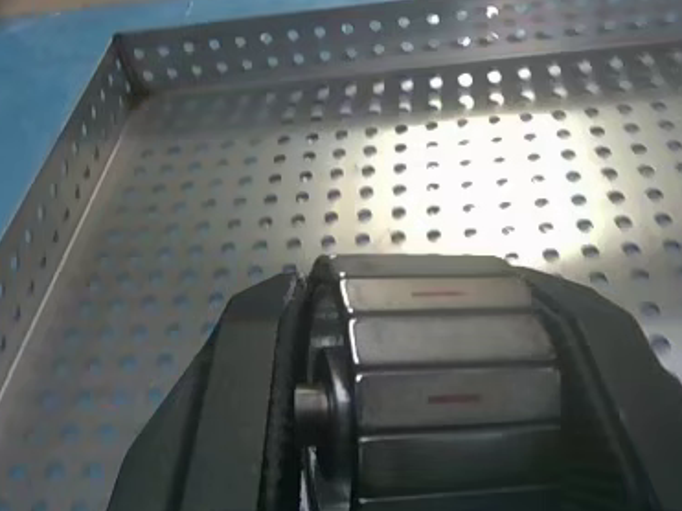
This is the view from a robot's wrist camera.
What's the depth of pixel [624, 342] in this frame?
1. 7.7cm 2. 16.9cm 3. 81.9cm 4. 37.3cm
1. 7.7cm
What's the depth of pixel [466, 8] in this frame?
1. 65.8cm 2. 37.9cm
2. 37.9cm
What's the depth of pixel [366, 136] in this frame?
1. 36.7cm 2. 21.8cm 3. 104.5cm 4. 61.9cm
1. 36.7cm
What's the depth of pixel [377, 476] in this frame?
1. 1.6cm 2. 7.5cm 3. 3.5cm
2. 7.5cm
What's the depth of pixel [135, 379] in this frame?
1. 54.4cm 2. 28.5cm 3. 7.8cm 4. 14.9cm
2. 28.5cm
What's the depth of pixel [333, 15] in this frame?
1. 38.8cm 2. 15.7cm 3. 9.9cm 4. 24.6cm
1. 38.8cm
